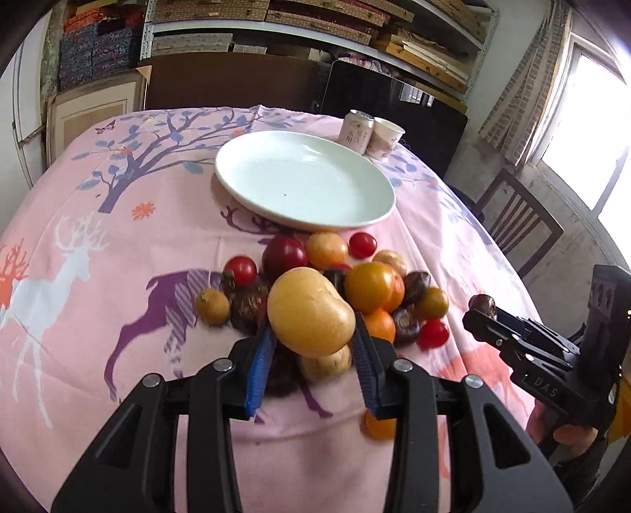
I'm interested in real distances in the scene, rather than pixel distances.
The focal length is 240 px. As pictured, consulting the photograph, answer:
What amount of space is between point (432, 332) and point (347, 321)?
0.483ft

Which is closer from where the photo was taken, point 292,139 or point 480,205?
point 292,139

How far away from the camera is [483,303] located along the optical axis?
164 mm

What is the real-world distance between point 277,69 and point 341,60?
0.307 meters

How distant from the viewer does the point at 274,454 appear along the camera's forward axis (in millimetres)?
127

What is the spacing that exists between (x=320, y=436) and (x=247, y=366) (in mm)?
119

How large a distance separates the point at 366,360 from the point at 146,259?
0.723 ft

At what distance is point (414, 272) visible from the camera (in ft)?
0.756

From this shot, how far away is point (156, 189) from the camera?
263mm

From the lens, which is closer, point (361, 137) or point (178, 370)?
point (178, 370)

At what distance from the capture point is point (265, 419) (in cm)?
14.4

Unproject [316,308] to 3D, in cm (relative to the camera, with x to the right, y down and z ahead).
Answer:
(0.2, 1.9, 9.7)

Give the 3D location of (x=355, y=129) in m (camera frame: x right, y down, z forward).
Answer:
(0.087, -0.264, 0.436)

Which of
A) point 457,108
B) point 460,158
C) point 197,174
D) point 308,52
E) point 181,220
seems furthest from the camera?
point 460,158

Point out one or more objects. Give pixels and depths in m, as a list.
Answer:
- empty white plate [306, 184]: 0.342 m
- large yellow fruit [310, 311]: 0.096 m
- drink can [357, 129]: 0.435 m
- paper cup [386, 136]: 0.449 m
- wooden chair [516, 222]: 0.685 m

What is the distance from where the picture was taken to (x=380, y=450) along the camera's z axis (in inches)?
5.48

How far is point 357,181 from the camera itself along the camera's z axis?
14.95 inches

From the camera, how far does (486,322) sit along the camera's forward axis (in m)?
0.150
